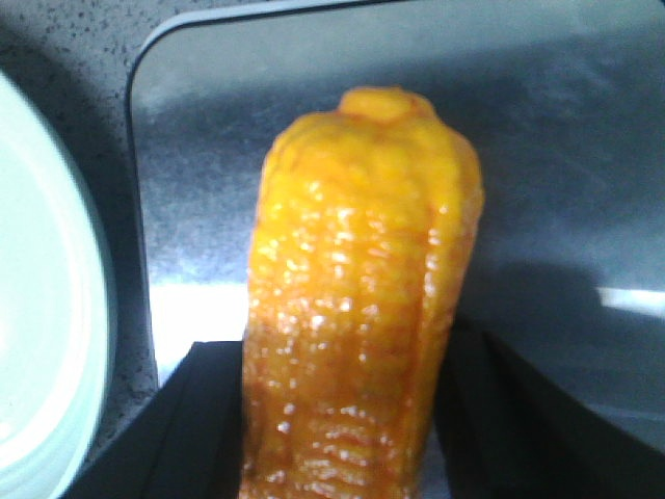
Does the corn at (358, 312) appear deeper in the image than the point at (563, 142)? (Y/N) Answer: N
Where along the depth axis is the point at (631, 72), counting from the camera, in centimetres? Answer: 11.6 centimetres
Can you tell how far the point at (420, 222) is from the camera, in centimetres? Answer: 9.2 centimetres
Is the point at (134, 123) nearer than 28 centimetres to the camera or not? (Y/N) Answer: Y
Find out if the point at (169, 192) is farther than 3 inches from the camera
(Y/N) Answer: Y
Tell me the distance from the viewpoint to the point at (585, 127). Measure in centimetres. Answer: 11.9 centimetres
